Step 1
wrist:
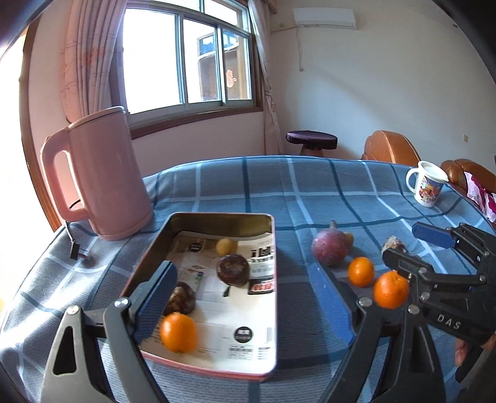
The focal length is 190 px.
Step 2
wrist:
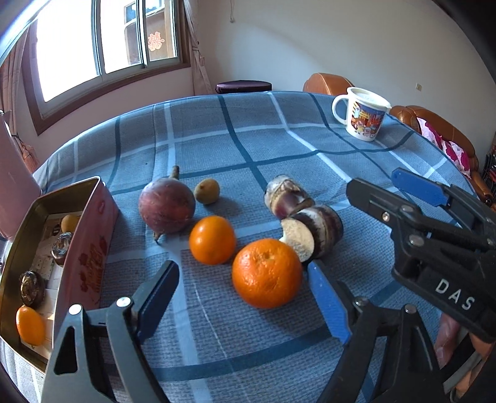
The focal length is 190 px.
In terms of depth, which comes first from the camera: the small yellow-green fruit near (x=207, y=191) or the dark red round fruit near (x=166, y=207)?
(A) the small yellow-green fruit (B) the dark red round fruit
B
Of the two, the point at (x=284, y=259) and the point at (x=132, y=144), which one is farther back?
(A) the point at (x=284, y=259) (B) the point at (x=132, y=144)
B
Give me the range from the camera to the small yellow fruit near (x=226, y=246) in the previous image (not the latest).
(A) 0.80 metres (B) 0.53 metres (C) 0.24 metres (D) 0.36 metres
C
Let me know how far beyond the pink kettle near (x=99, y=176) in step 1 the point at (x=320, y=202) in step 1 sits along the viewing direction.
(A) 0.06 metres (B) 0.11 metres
B
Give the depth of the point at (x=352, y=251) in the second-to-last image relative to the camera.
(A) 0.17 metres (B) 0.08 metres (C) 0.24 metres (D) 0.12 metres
C
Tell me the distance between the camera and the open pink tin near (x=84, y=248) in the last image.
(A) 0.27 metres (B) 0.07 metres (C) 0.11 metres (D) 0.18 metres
C
